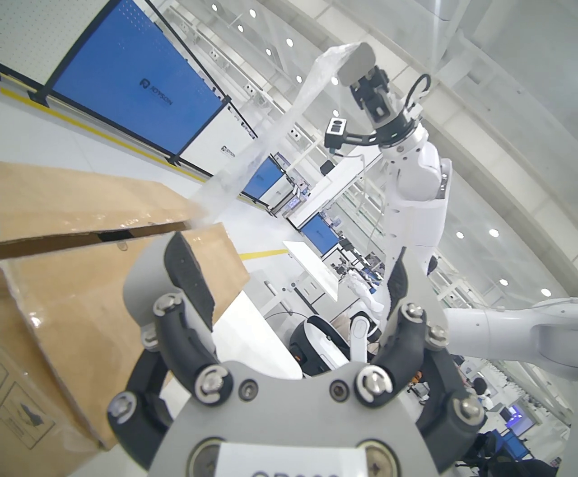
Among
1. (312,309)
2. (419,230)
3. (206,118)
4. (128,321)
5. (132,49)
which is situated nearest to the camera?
(128,321)

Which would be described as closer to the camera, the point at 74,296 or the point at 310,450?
the point at 310,450

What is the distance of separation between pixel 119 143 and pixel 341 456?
2.89m

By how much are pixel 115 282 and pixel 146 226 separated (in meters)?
0.08

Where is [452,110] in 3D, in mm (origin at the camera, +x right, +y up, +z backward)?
(3710, 3028, -4845)

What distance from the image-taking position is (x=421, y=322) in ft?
0.25

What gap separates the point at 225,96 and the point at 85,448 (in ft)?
10.62

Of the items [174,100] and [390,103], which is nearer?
[390,103]

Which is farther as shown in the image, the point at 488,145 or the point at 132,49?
the point at 488,145

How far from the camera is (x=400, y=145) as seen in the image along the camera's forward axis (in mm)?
359

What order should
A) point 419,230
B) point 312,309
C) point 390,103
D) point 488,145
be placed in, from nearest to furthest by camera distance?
point 390,103, point 419,230, point 312,309, point 488,145

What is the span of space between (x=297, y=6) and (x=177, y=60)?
520.0 centimetres

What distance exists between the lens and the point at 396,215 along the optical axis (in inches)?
17.46

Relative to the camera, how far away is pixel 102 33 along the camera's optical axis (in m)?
1.44

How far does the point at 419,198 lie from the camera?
1.347ft

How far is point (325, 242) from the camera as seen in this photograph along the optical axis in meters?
7.04

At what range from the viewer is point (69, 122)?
5.292 feet

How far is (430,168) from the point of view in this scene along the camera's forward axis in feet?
1.20

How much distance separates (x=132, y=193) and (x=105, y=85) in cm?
242.5

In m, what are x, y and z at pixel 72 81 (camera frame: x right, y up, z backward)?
(-1.797, 1.261, -1.555)

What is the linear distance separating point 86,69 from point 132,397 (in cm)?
261.8

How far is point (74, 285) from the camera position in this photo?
0.13 m

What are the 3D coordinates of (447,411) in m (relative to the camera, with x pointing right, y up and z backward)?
(0.045, -0.051, -0.059)
